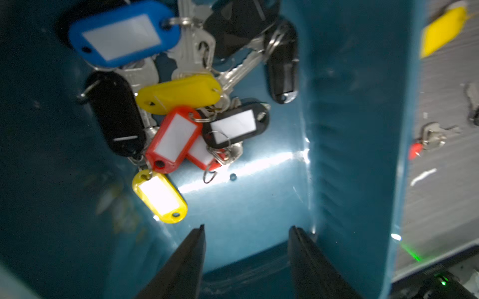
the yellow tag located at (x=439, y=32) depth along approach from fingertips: 9 centimetres.
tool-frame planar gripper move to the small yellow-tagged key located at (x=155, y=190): Left by 6 centimetres and up by 1 centimetre.
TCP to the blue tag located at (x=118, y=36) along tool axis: 3 centimetres.
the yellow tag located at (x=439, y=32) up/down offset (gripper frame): Up by 10 centimetres.
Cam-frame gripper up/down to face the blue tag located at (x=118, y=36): Up.
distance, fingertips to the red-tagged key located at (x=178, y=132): 7 centimetres.
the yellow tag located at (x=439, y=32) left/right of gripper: Right.
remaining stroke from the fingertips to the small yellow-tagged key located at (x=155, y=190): 3 centimetres.
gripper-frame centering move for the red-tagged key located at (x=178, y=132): You'd move 4 centimetres to the left and 5 centimetres up.
